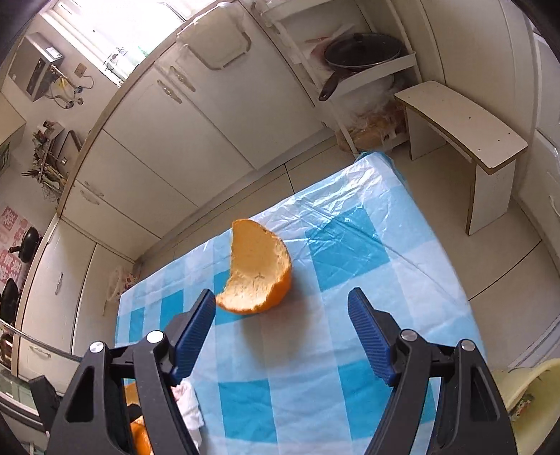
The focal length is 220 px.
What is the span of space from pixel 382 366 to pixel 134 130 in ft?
3.365

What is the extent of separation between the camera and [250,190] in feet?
3.445

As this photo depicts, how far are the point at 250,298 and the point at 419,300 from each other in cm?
11.6

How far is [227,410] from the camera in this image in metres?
0.136

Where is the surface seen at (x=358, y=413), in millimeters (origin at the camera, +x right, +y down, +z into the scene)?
(49, 115, 93)

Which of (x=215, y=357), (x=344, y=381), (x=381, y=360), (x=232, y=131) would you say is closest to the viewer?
(x=381, y=360)

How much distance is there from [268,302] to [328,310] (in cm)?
4.2

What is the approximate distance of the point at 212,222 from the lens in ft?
3.612

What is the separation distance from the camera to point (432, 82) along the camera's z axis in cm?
43.5

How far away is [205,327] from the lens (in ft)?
0.305

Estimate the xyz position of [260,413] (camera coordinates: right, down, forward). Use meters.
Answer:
(-0.015, 0.141, 0.123)

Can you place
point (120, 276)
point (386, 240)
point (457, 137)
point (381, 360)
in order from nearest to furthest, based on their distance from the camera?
point (381, 360) → point (386, 240) → point (457, 137) → point (120, 276)

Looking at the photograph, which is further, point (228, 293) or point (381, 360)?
point (228, 293)

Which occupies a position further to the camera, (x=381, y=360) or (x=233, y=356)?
(x=233, y=356)

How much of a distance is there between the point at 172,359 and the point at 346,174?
195 millimetres

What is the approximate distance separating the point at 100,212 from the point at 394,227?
137.8 centimetres

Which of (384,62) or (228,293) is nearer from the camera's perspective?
(228,293)

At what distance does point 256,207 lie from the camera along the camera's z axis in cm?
96.4

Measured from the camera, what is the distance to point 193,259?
0.264 m

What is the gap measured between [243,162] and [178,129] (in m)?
0.324

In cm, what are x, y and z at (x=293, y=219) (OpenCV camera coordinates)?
(1.3, -0.7, 20.6)

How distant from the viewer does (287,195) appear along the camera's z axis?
895 mm

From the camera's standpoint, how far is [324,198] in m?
0.197
